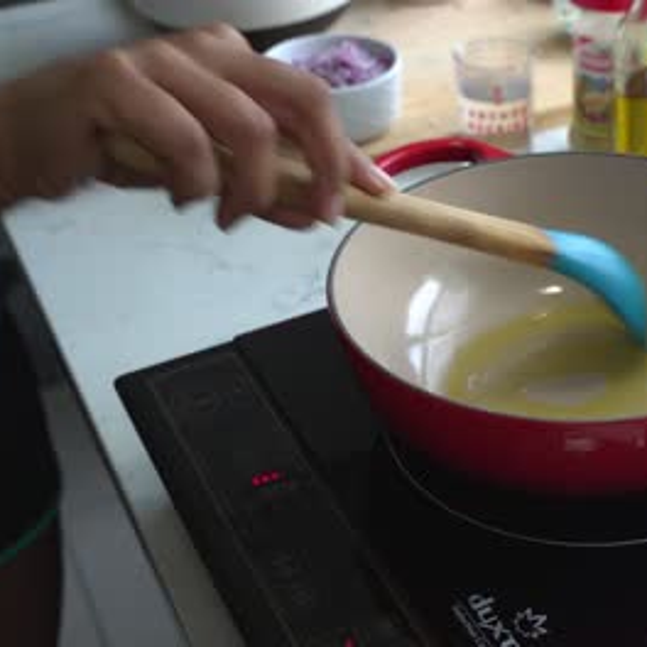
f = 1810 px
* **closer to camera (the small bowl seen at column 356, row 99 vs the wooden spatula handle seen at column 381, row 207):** The wooden spatula handle.
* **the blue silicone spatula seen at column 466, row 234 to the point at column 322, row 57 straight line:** 37 cm.
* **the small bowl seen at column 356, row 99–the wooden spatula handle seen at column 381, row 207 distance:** 33 cm.
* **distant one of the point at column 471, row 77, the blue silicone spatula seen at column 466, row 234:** The point at column 471, row 77.
